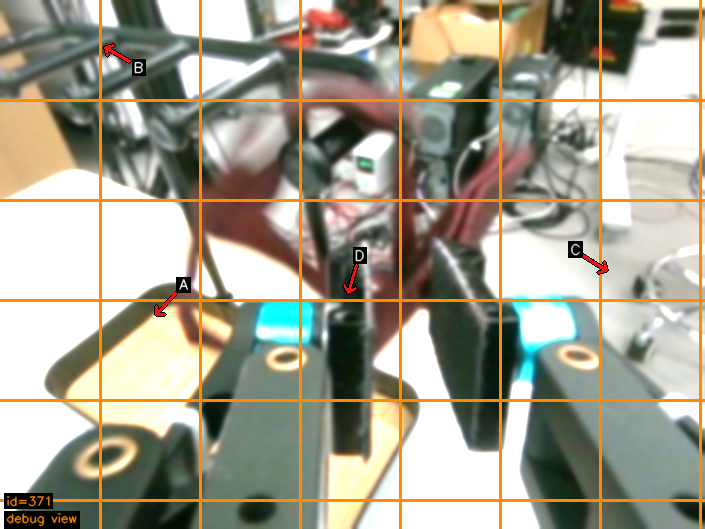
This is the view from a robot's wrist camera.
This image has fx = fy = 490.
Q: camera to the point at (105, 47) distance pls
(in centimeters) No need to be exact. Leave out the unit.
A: 19
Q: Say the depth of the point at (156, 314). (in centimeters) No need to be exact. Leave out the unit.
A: 32
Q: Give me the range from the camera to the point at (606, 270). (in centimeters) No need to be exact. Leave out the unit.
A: 127
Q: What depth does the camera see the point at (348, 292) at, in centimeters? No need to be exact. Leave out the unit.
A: 9
